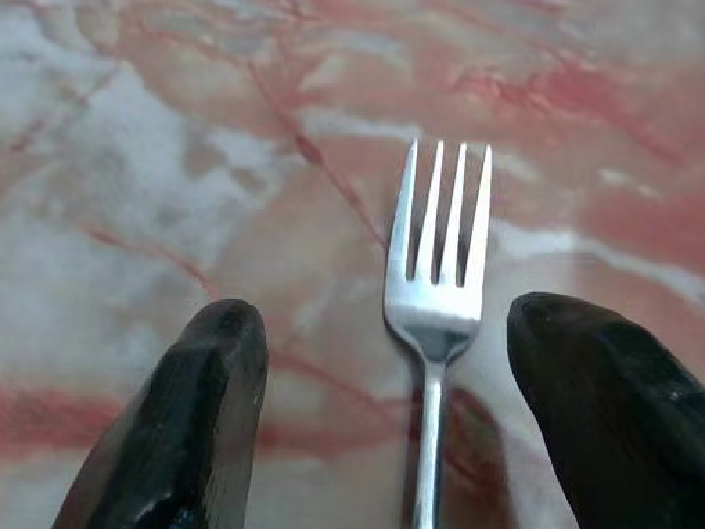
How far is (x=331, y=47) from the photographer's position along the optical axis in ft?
0.628

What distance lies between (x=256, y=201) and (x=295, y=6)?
9.5cm

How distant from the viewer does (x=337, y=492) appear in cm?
10.9

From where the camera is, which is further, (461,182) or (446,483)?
(461,182)

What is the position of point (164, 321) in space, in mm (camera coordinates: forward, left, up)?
(128, 44, -14)

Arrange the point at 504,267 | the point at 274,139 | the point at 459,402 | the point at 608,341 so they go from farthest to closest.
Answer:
the point at 274,139, the point at 504,267, the point at 459,402, the point at 608,341

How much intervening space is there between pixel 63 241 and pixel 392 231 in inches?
3.35

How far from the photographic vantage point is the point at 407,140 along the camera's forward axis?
0.167 m

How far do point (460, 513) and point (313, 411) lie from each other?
0.036 meters

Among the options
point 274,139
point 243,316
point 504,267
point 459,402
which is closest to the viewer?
point 243,316

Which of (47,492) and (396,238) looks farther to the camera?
(396,238)

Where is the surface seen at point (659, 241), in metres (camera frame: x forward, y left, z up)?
(0.151, -0.082, 0.006)

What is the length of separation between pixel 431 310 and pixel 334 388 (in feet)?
0.097

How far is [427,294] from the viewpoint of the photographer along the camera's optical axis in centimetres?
13.4

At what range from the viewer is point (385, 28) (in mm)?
199

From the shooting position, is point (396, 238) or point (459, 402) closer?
point (459, 402)

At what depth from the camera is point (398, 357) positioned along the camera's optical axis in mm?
126

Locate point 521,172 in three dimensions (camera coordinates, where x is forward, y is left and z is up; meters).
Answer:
(0.163, -0.049, 0.026)

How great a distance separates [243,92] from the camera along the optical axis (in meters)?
0.175

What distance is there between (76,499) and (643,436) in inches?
2.55

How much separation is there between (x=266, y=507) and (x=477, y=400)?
0.050 m

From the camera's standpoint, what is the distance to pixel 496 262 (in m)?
0.143

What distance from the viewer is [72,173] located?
0.152m
